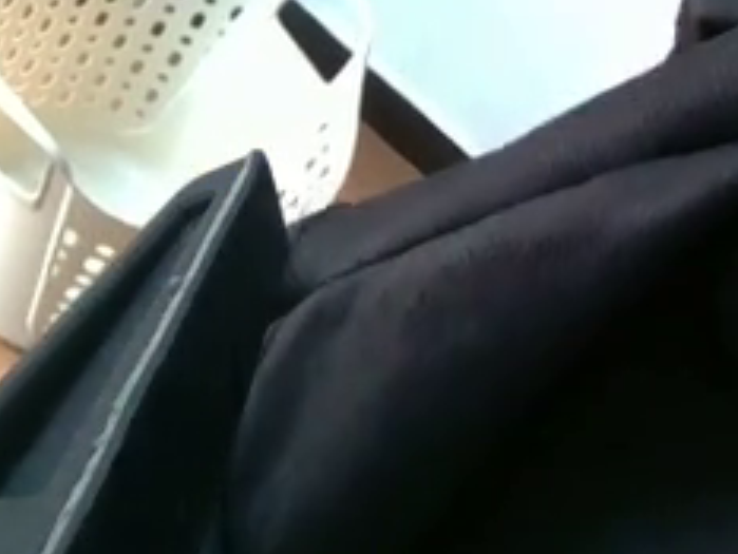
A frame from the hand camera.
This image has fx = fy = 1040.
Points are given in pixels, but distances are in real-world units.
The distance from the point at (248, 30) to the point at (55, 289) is 376 millimetres.
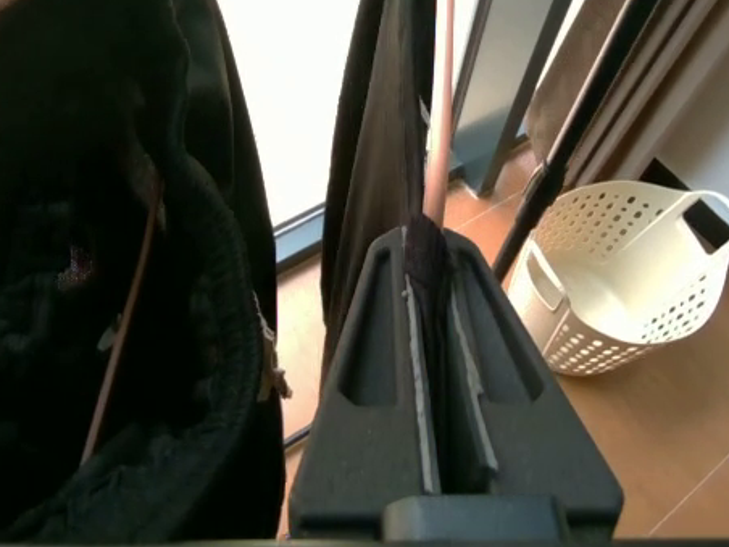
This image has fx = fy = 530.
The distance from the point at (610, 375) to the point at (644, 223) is 369 millimetres.
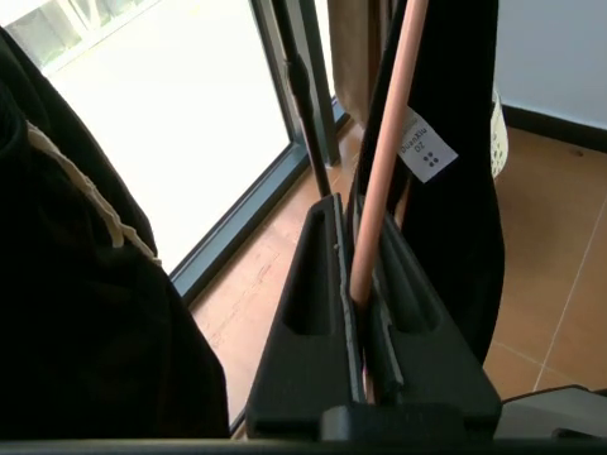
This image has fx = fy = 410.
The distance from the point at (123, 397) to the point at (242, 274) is 1007 millimetres.
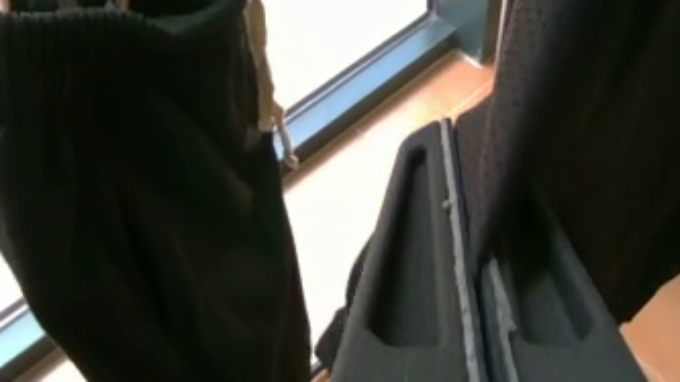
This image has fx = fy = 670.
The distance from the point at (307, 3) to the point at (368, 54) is 256 millimetres.
